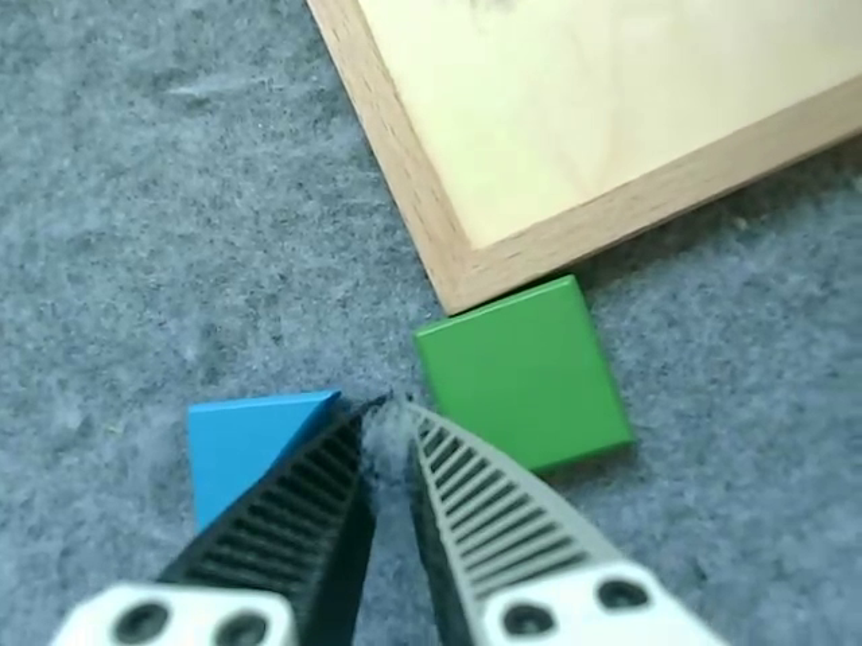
[request] If this photo were flipped horizontally, which side of the blue triangle would the green square appear on, left or right?
A. right
B. left
[reply] B
[request] Which way should the blue triangle slide to get closer to the centre of the photo, right or left?
A. right
B. left
[reply] A
